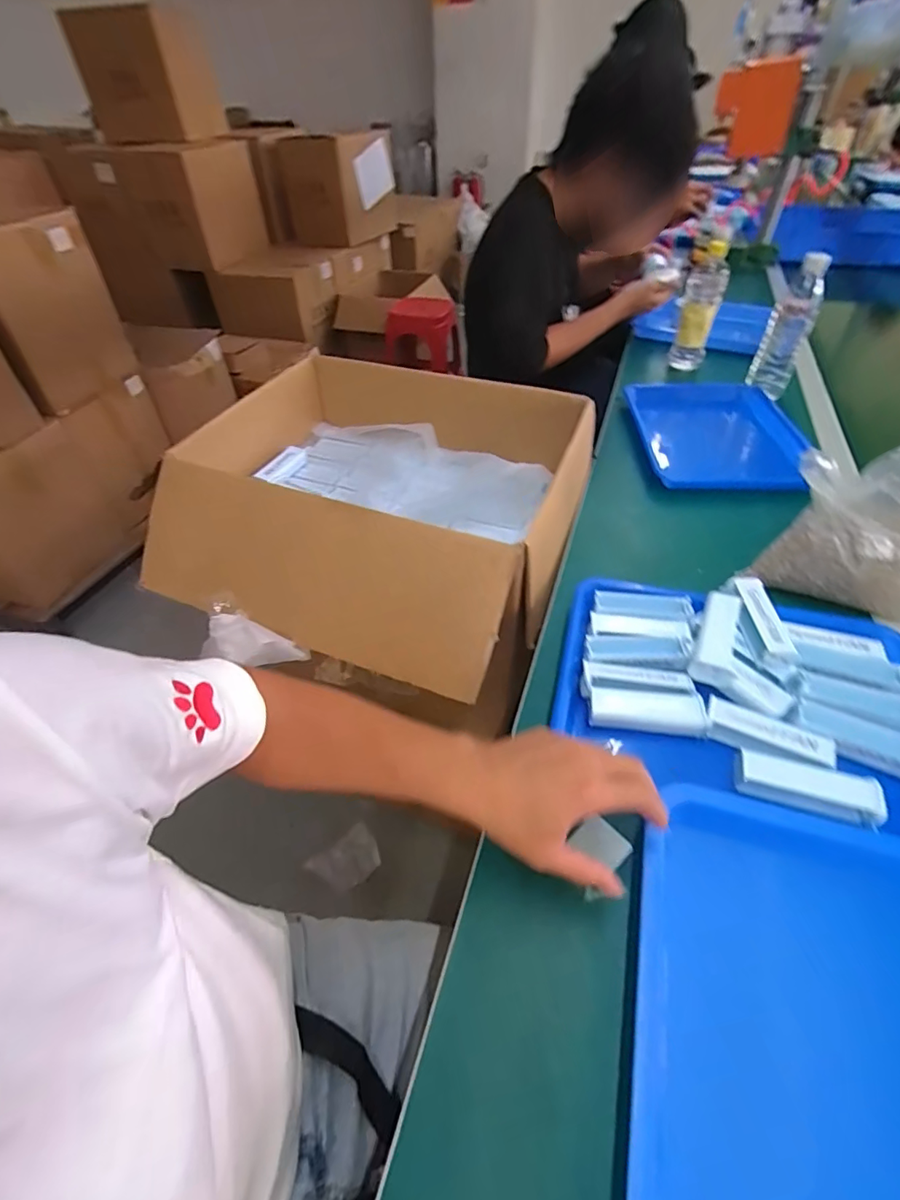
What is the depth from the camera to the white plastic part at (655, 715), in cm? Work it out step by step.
Edge pixels: (589, 708), (706, 717)
Actual size across the view ≈ 11.1 cm
Apparent size = √((706 - 589)² + (717 - 708)²) = 117 px
Focal length ≈ 500 px
Depth = focal length · actual size / apparent size = 500 · 11.1 / 117 = 47.4 cm
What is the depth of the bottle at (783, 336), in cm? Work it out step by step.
Edge pixels: (820, 252), (763, 394)
Actual size across the view ≈ 26.8 cm
Apparent size = √((820 - 763)² + (394 - 252)²) = 153 px
Depth = focal length · actual size / apparent size = 500 · 26.8 / 153 = 87.6 cm
